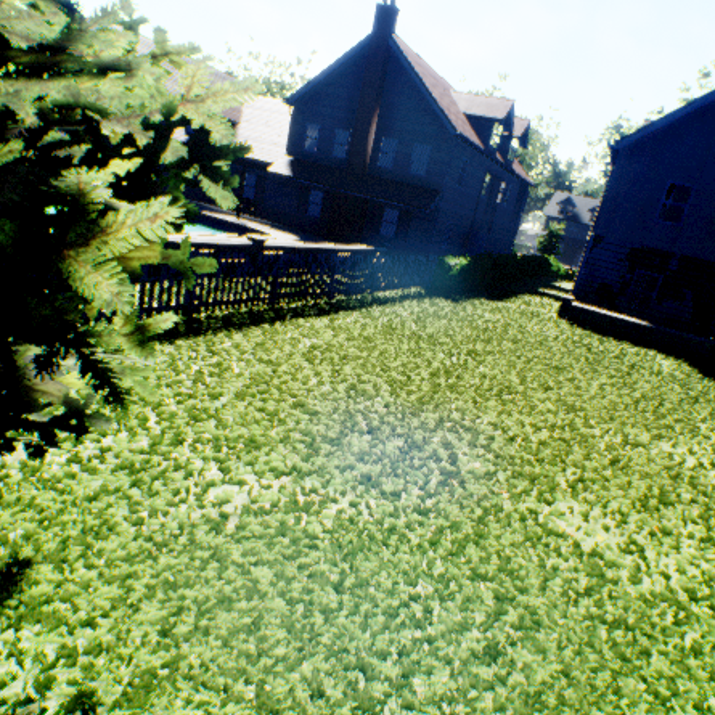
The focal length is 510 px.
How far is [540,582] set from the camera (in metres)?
4.51

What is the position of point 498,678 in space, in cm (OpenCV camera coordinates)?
(99, 223, 350)

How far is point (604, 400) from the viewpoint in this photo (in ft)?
33.9

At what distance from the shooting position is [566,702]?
132 inches

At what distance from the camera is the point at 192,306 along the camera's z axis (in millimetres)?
10067

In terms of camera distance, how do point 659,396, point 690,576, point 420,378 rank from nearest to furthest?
point 690,576 < point 420,378 < point 659,396

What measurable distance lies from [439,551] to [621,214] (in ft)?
64.4

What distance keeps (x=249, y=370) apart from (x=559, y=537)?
197 inches

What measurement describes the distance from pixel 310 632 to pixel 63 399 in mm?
2197

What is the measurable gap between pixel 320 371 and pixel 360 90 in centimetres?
2382

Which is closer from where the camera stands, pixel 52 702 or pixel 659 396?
pixel 52 702

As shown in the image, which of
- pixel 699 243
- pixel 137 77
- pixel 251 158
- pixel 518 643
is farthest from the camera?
pixel 251 158

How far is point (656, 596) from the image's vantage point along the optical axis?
15.2 feet

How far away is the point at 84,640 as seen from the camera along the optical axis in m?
3.38

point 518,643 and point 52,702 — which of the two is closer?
point 52,702

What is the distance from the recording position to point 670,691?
3.64 m

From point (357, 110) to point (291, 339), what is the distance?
72.4 feet

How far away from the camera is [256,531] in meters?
4.62

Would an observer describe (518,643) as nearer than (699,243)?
Yes

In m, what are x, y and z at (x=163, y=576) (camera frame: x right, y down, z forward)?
(-1.40, 1.59, 3.90)

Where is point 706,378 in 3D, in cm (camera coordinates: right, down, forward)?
(1071, 63, 1485)

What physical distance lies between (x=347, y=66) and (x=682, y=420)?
26101 millimetres

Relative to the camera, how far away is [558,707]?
3.37 m
